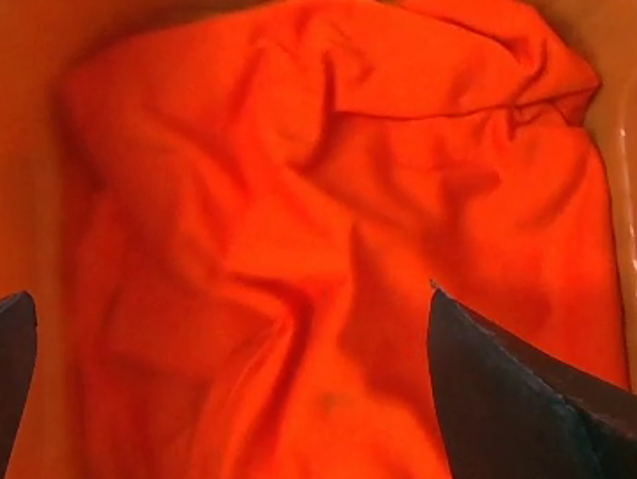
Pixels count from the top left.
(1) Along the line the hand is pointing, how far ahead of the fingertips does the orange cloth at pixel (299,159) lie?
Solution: Only counting the approach direction, the orange cloth is forward of the fingertip plane by 15.6 cm.
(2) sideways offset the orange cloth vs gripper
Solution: Laterally, the orange cloth lies away from the gripper tips by 2.6 cm right.
